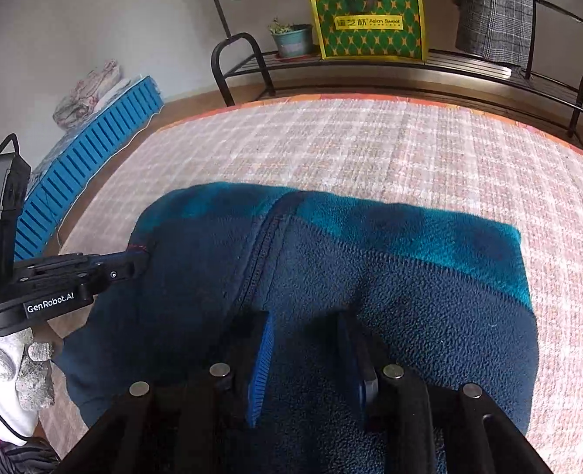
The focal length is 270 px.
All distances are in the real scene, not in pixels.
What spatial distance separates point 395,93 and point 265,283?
1009 millimetres

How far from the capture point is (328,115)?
330 mm

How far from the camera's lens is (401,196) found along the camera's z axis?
21.6 centimetres

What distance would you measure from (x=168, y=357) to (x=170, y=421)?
83mm

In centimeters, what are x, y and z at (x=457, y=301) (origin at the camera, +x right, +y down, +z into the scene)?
(7.3, 2.8, 9.9)

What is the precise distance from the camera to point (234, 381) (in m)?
0.071

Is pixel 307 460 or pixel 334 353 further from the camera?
pixel 334 353

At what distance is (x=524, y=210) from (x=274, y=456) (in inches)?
10.34

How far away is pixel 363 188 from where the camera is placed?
0.231m

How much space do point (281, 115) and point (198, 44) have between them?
4.541 feet

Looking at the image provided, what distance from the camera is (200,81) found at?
4.754 ft

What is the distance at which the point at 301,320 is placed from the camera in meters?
0.121

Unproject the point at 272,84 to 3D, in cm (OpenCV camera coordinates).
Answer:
(-9.6, -74.8, 115.9)

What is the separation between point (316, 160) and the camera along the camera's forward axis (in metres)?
0.274

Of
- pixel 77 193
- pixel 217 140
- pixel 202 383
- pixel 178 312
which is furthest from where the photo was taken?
pixel 77 193

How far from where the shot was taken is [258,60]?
3.268ft

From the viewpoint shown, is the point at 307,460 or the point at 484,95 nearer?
the point at 307,460

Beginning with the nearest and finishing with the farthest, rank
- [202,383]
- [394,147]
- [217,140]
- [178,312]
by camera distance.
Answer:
[202,383], [178,312], [394,147], [217,140]

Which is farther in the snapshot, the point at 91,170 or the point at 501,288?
the point at 91,170

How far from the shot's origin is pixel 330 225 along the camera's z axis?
147 mm

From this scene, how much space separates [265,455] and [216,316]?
77 mm

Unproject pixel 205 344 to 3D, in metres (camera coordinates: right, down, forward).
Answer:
(-0.047, 0.057, 0.130)

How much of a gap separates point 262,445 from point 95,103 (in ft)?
7.097
